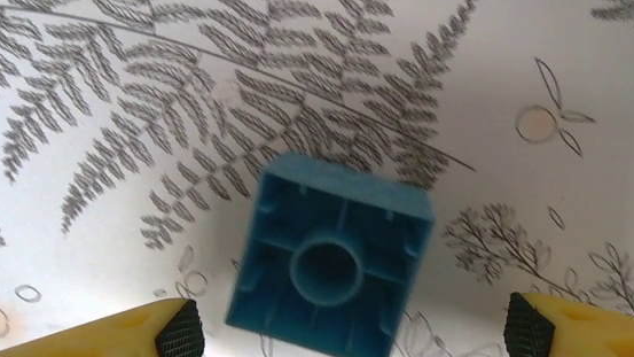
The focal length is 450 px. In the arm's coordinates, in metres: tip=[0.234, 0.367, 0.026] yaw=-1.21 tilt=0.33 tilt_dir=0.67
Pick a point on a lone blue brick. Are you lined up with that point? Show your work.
Lone blue brick: pixel (331, 264)
Where the gripper would land: (354, 316)
Error right in the image ~ -0.004 m
Error up in the image ~ 0.012 m
Image right, in the arm's axes = (cos(yaw), sin(yaw)) = (cos(-1.21), sin(-1.21)) = (0.353, -0.936)
Image up, in the arm's axes = (-sin(yaw), cos(yaw)) = (0.936, 0.353)
Move = error right * image right + error up * image up = -0.004 * (0.353, -0.936) + 0.012 * (0.936, 0.353) = (0.010, 0.008) m
New position = tip + move = (0.234, 0.367) + (0.010, 0.008) = (0.244, 0.375) m
Distance to move = sqrt(0.010**2 + 0.008**2) = 0.013 m
Lined up (within 0.02 m)? 0.013 < 0.02, so yes
